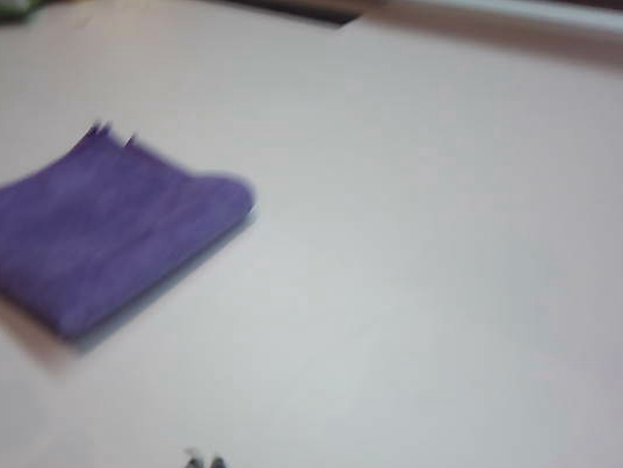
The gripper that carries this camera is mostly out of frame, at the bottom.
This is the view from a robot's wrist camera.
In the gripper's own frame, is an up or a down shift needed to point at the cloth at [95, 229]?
down
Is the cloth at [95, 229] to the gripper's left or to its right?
left
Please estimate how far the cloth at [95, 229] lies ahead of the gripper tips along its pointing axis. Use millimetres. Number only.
236
